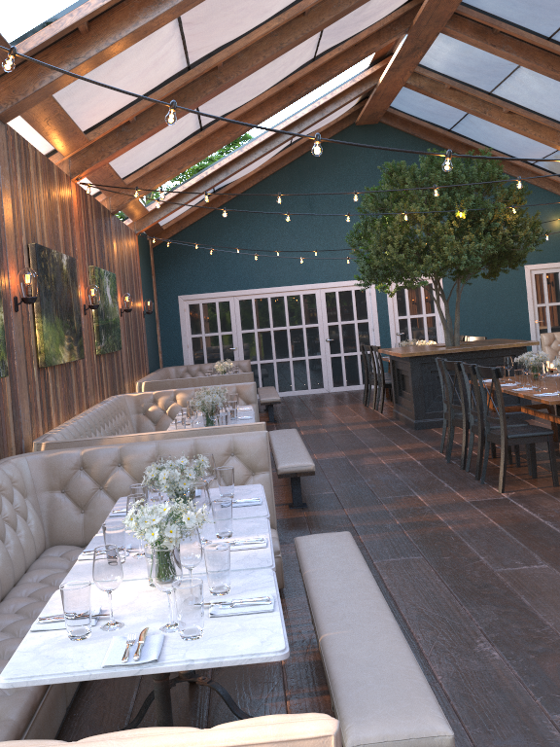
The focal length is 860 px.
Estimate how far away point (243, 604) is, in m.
2.72
